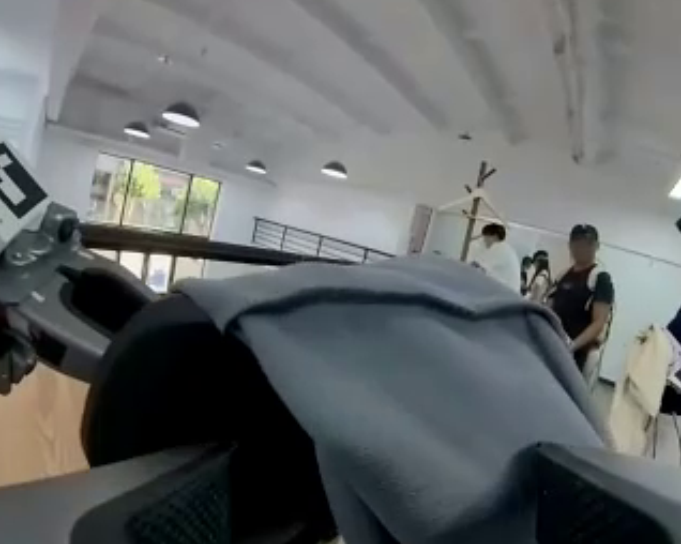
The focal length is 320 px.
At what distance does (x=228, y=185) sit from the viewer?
8148 millimetres

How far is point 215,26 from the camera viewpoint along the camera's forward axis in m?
4.082

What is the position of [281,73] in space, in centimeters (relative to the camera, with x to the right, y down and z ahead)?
(-109.0, -347.0, 525.9)

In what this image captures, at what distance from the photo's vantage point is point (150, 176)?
7.588m

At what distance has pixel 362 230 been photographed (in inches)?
290.28

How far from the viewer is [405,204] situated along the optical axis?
6.749 metres

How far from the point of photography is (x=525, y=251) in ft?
17.064

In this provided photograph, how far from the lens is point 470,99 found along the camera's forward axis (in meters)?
4.709

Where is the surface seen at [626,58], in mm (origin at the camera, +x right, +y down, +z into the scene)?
(2615, -2072, 2069)

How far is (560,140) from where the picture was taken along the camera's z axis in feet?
14.795

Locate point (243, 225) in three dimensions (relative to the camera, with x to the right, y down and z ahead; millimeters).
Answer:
(-2492, -1175, 8216)

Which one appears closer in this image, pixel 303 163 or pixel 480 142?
pixel 480 142

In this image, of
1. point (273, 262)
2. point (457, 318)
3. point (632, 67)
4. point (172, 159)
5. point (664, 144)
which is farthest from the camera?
point (172, 159)

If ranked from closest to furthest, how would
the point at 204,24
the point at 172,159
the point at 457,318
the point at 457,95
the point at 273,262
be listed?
the point at 457,318 → the point at 273,262 → the point at 204,24 → the point at 457,95 → the point at 172,159

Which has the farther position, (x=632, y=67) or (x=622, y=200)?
(x=622, y=200)

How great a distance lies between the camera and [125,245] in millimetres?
1072

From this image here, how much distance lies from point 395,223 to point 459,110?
2655 mm

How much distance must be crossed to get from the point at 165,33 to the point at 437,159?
5412 millimetres

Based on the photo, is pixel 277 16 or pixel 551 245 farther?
pixel 551 245

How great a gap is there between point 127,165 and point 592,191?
393.85 inches

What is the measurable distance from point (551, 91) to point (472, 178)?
2.624m

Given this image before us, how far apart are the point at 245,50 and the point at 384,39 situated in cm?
225.8

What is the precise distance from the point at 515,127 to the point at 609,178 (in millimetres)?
1811
